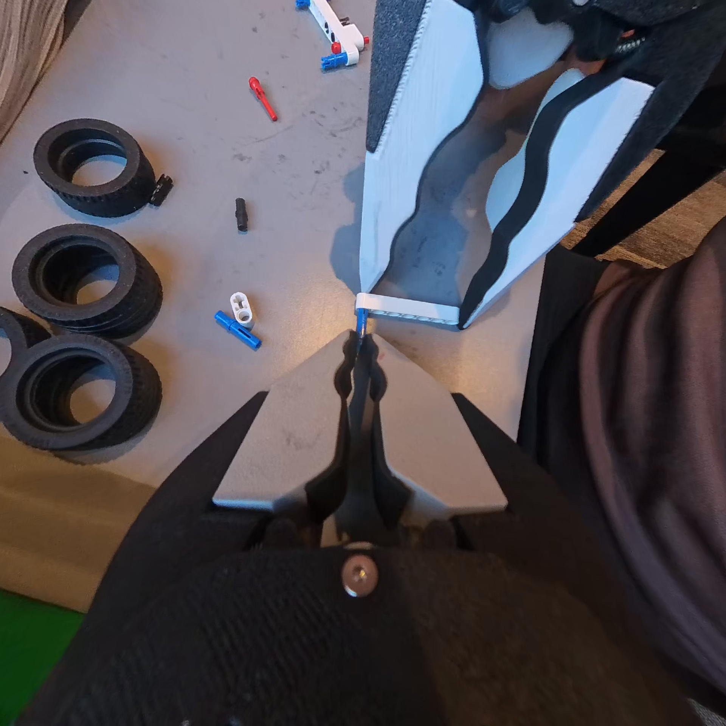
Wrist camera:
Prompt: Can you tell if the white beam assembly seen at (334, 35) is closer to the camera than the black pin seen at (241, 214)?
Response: No

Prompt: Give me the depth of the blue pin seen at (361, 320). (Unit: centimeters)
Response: 15.2 centimeters

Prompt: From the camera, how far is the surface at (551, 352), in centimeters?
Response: 27.3 centimeters

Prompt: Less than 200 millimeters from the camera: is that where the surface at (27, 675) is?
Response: Yes

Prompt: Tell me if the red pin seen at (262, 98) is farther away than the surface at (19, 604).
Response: Yes

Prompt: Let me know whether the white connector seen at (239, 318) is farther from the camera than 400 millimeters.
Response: No

